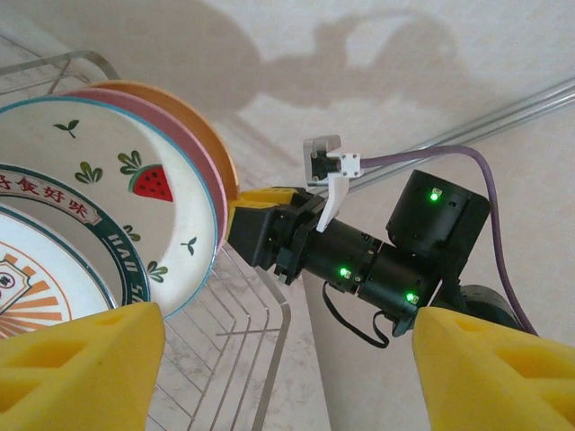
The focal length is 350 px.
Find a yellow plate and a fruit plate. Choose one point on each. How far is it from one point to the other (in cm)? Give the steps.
Yellow plate: at (150, 93), depth ≈ 29.1 cm
Fruit plate: at (91, 145), depth ≈ 26.8 cm
Gap across the image ≈ 6.0 cm
Depth gap = 29.1 - 26.8 = 2.3 cm
Distance = √(gap across the image² + depth gap²) = √(6.0² + 2.3²) = 6.4 cm
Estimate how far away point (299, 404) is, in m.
0.63
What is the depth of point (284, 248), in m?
0.30
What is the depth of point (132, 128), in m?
0.26
